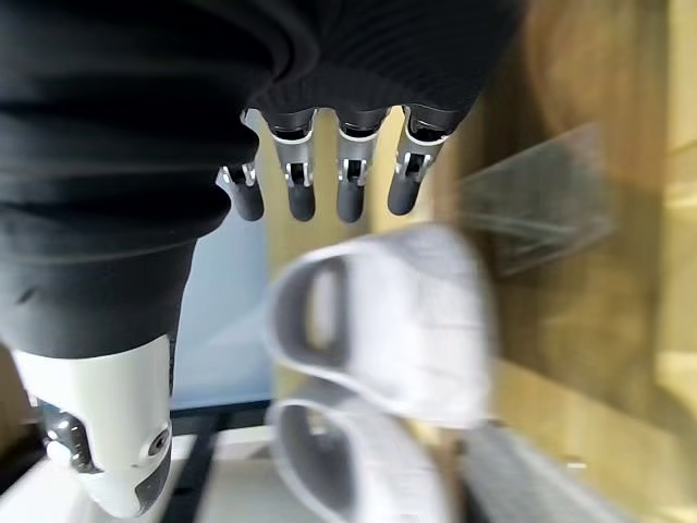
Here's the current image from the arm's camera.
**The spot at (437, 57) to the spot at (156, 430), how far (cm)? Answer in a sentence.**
A string stretched from the spot at (437, 57) to the spot at (156, 430) would measure 10.3 cm.

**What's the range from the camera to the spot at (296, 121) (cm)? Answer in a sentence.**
From where the picture was taken, the spot at (296, 121) is about 11.6 cm away.

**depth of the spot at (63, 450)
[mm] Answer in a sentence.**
Relative to the camera, the spot at (63, 450) sits at a depth of 74 mm.

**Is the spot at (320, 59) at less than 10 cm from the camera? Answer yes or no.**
yes

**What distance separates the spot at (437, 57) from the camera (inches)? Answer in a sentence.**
From where the picture was taken, the spot at (437, 57) is about 2.6 in away.

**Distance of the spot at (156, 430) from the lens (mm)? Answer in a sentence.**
Along the camera's viewing axis, the spot at (156, 430) is 85 mm out.

